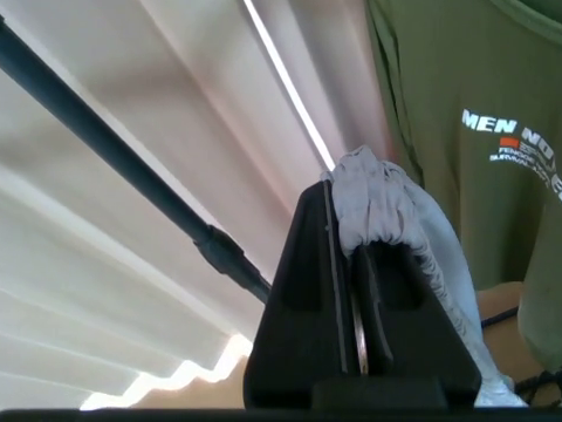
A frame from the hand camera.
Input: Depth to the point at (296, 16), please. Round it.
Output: 44 cm.
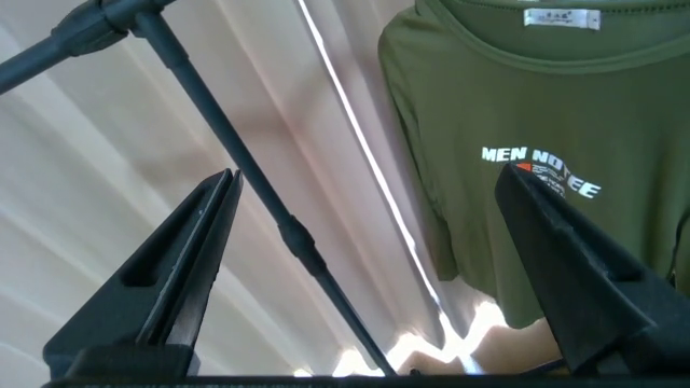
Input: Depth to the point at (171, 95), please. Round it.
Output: 53 cm.
